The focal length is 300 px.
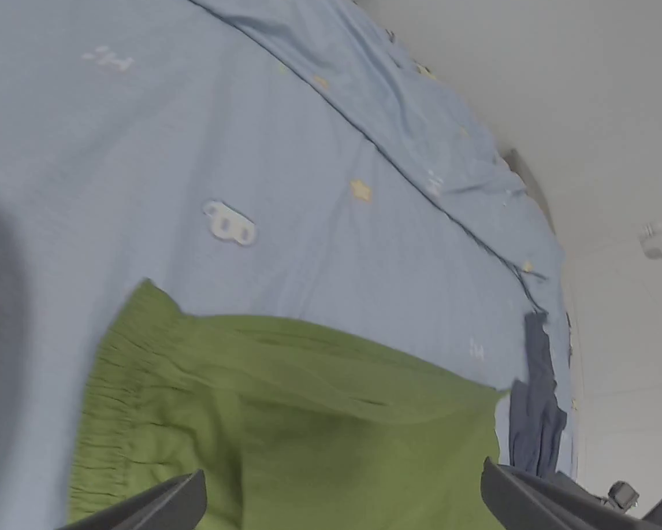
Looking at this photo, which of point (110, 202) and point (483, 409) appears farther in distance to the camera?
point (483, 409)

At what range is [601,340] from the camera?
814 mm

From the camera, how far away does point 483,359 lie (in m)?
0.442

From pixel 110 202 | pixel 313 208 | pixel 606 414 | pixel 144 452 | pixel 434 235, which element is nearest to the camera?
pixel 144 452

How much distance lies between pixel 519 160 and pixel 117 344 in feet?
5.338

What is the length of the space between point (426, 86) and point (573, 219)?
118.7cm

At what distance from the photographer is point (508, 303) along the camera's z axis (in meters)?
0.592

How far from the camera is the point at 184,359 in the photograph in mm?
176

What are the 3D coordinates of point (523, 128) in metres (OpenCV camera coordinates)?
(0.926, -0.715, 1.290)

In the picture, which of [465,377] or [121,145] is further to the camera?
[465,377]

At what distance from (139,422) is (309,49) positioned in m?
0.495

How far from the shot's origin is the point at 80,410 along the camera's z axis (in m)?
0.137

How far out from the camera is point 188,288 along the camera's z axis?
21.2cm

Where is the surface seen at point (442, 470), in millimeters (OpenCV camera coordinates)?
(125, 225, 270)

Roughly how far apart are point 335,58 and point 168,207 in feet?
1.194

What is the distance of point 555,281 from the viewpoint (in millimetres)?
724

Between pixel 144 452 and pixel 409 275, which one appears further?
pixel 409 275

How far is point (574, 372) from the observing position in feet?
2.727

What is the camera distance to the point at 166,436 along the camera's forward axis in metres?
0.149

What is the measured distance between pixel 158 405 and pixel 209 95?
301 mm

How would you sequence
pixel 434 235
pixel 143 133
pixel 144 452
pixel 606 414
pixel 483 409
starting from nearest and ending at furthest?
pixel 144 452
pixel 143 133
pixel 483 409
pixel 434 235
pixel 606 414

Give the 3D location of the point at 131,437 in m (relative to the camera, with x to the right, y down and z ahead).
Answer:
(-0.119, 0.095, 0.136)

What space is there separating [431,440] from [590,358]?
0.983 metres
